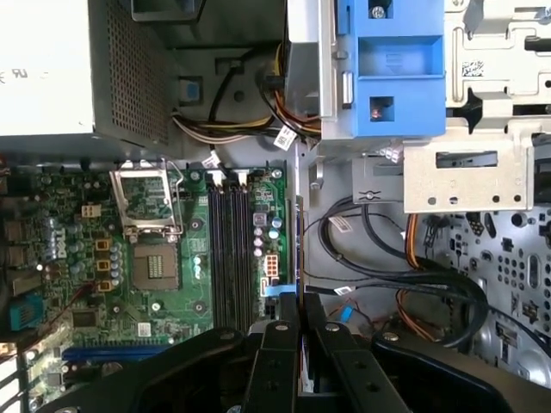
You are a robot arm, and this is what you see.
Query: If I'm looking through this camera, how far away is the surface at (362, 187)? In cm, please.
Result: 25.8 cm
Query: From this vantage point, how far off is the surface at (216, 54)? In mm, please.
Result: 302 mm
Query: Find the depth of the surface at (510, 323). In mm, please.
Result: 232 mm
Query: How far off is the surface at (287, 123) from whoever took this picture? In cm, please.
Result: 26.4 cm
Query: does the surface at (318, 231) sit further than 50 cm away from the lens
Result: no
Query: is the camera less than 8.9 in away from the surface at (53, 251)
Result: no
